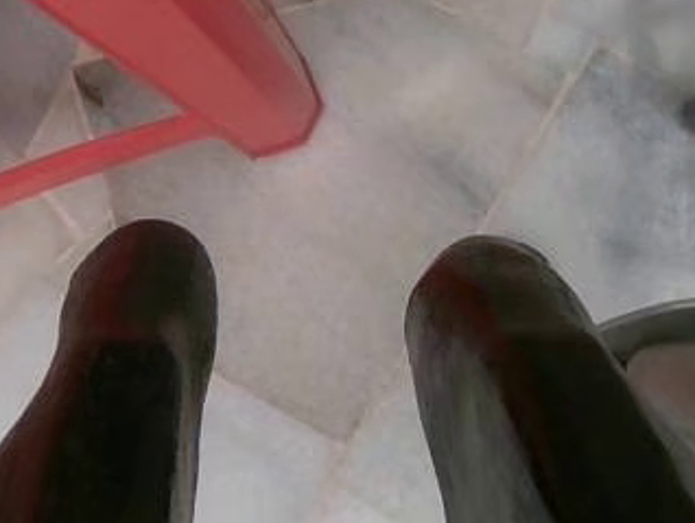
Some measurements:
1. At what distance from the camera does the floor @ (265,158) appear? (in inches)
25.7 inches
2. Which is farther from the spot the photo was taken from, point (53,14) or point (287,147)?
point (287,147)
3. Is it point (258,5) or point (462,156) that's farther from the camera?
point (462,156)
